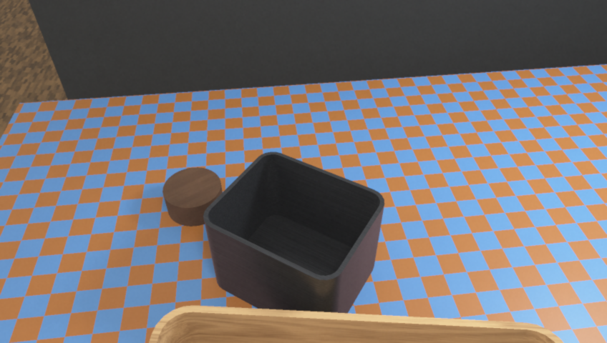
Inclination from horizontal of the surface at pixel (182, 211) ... 90 degrees
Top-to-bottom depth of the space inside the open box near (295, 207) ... 0.09 meters
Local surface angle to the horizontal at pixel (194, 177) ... 0 degrees
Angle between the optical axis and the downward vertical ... 47 degrees
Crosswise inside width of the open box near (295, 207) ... 0.10 meters
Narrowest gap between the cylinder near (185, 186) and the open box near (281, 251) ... 0.05 meters
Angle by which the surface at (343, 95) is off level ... 0 degrees
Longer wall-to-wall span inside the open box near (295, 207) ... 0.12 meters
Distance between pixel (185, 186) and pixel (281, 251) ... 0.13 meters
